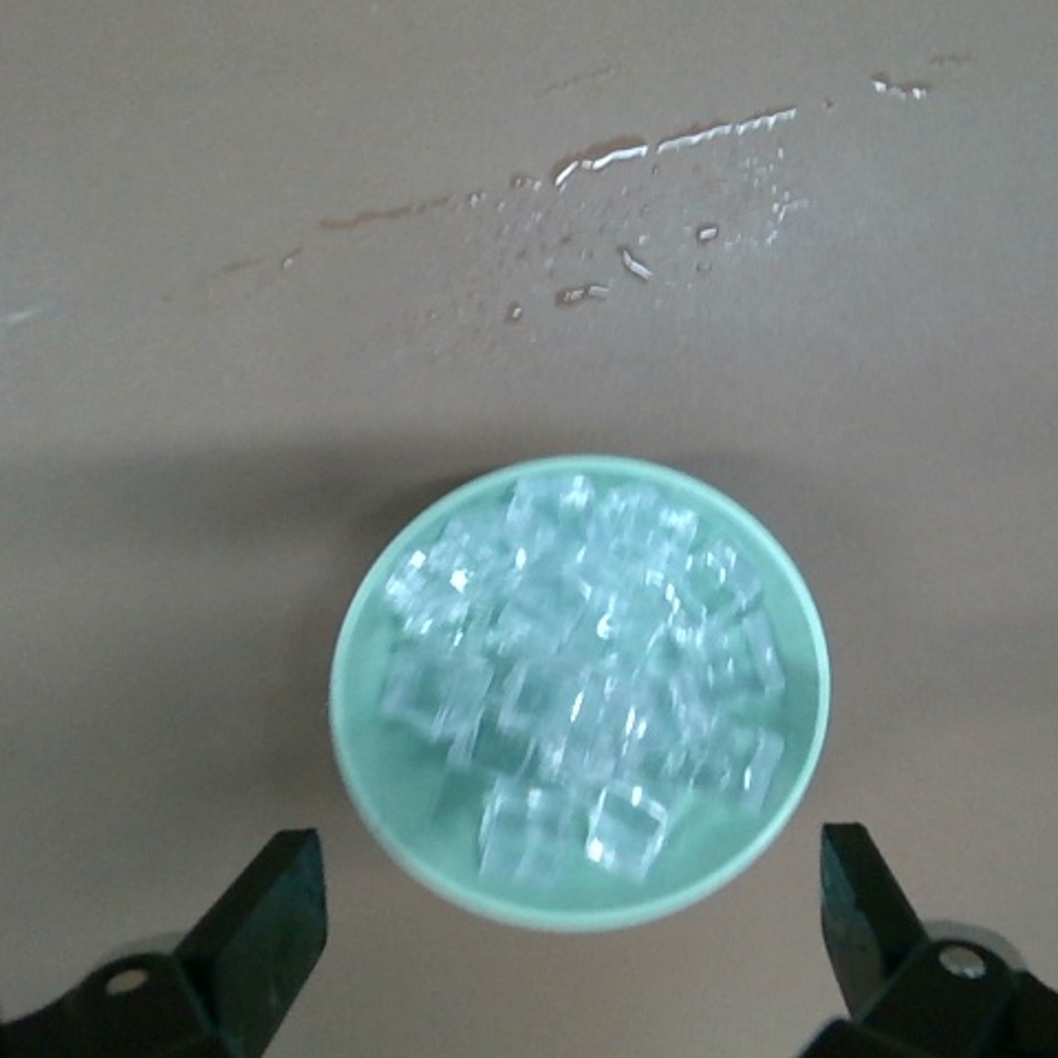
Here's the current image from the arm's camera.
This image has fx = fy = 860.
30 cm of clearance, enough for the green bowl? Yep.
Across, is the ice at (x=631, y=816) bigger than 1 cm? Yep.
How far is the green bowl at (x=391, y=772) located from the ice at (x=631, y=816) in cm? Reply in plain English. I get 7.2 cm.
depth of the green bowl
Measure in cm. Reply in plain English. Roughly 24.0 cm from the viewpoint.
